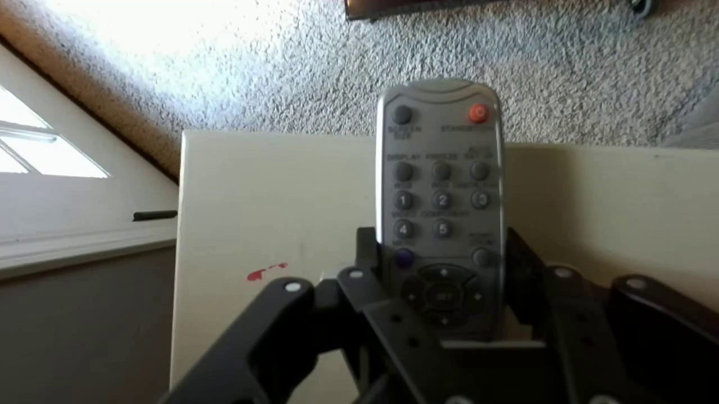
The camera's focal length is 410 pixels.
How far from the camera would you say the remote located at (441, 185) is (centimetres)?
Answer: ~15 cm
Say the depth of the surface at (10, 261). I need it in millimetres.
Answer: ~424 mm
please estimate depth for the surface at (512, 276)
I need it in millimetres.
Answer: ~143 mm
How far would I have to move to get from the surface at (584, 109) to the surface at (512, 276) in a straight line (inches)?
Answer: ~34 in
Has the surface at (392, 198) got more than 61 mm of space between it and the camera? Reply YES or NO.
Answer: YES
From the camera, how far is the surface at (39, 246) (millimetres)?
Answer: ~477 mm
